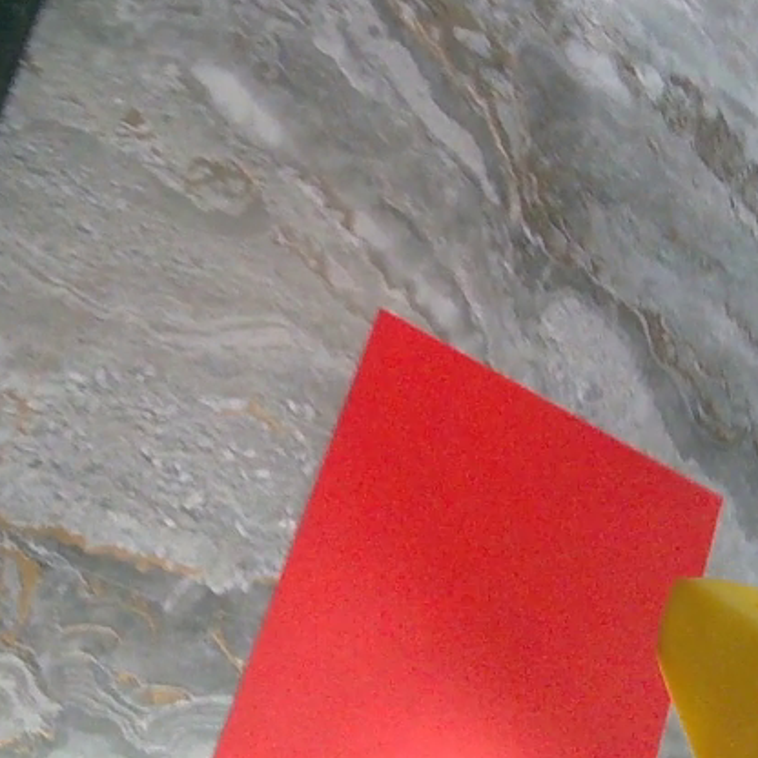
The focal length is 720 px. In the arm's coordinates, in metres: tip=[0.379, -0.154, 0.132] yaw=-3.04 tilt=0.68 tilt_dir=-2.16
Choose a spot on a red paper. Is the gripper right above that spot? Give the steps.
Red paper: at (487, 558)
Spot straight below the gripper: (104, 505)
Error right in the image: about 0.136 m
Error up in the image: about -0.028 m
Image right, in the arm's axes = (cos(yaw), sin(yaw)) = (cos(-3.04), sin(-3.04)) = (-0.995, -0.101)
Image up, in the arm's axes = (-sin(yaw), cos(yaw)) = (0.101, -0.995)
Move = error right * image right + error up * image up = 0.136 * (-0.995, -0.101) + (-0.028) * (0.101, -0.995) = (-0.138, 0.014) m
Target = tip + move = (0.379, -0.154) + (-0.138, 0.014) = (0.241, -0.140) m
Length of the move = sqrt((-0.138)^2 + 0.014^2) = 0.139 m
Lined up (within 0.02 m)? 0.139 >= 0.02, so no
